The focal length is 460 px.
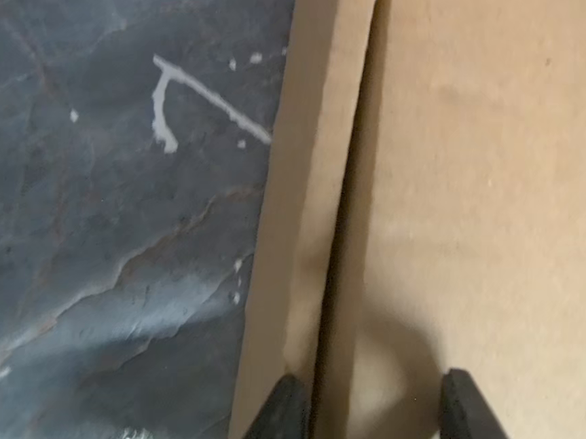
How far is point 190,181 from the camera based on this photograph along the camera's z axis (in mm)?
143

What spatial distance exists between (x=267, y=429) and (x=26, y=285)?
84mm

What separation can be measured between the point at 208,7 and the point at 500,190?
0.096 metres

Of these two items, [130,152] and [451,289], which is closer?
[451,289]

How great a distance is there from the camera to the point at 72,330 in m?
0.143

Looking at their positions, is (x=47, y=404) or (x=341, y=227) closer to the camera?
(x=341, y=227)

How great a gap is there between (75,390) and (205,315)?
3.7 centimetres

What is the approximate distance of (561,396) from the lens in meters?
0.115

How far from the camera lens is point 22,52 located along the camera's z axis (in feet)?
0.412

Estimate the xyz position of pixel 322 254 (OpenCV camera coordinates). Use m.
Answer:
(0.007, 0.006, 0.099)

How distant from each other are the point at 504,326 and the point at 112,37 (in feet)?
0.409

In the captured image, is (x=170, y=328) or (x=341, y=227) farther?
(x=170, y=328)

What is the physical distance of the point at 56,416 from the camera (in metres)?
0.146

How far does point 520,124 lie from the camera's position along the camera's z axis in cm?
10.5

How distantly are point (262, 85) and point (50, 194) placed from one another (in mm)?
63

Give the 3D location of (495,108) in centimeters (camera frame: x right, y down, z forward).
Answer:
(5.0, -2.5, 10.3)

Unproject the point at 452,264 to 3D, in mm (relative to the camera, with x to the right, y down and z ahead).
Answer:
(37, 9, 103)

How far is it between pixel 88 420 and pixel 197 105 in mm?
88

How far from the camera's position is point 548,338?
0.369ft

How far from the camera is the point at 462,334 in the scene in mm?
105

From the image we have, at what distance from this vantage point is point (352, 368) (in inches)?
3.78
